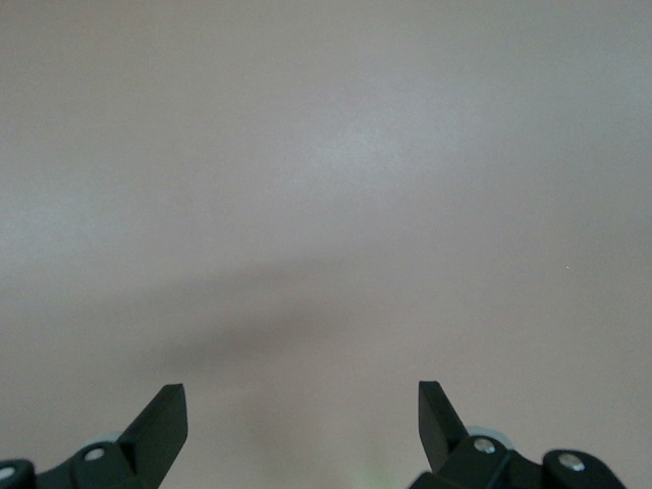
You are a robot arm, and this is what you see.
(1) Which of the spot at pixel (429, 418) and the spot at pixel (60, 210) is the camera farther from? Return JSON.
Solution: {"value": "spot at pixel (60, 210)"}
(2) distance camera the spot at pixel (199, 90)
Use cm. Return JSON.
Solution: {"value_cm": 59.7}
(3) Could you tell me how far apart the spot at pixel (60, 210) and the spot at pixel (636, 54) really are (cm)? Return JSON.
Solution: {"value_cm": 92.4}
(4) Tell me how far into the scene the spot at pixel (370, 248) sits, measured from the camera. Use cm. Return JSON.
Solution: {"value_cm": 62.9}
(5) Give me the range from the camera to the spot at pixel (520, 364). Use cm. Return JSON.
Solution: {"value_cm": 65.5}
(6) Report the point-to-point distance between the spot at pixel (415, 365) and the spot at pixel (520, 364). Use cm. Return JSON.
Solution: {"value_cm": 17.7}
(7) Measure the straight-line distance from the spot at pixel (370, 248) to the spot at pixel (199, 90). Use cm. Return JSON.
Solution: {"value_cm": 35.8}
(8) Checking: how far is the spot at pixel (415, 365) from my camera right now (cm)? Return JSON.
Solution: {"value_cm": 65.4}
